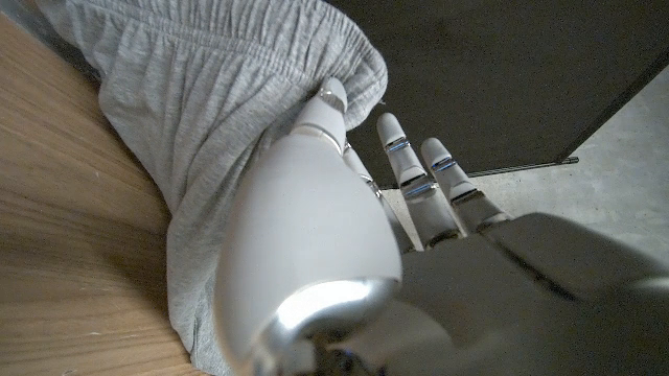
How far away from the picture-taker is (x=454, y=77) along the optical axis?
1.646ft

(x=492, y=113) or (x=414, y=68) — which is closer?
(x=414, y=68)

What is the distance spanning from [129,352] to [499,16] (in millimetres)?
653

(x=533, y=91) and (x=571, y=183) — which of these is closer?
(x=533, y=91)

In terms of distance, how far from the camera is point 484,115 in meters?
0.605

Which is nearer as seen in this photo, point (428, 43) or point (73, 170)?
point (73, 170)

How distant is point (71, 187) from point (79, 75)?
0.088 meters

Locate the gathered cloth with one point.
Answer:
[218,115]

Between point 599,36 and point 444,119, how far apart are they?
0.284 metres

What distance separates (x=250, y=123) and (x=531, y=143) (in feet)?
2.888

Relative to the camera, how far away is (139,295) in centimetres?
21.8

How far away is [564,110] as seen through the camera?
1.954 ft

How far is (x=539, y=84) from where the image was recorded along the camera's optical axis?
52.1cm

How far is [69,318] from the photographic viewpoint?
0.562ft

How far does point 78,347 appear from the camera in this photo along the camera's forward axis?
0.175 metres

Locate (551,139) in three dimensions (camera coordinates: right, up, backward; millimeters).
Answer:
(650, 165, -696)

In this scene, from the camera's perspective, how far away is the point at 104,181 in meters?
0.201

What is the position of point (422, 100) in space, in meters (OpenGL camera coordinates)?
(0.210, 0.217, -0.556)
